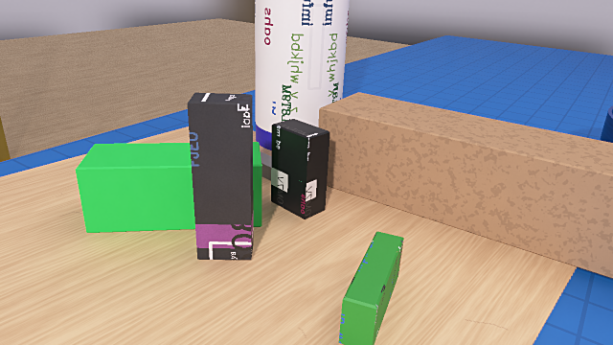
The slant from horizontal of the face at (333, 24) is 90°.
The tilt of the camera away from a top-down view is 66°.
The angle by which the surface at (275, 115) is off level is 90°.
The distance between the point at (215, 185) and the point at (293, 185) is 65 mm.
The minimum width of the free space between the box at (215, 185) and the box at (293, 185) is 38 mm.
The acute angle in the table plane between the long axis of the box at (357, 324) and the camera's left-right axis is 69°.
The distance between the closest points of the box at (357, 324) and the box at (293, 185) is 56 mm.
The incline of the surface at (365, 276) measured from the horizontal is 0°.
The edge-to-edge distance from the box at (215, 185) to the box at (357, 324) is 57 mm.
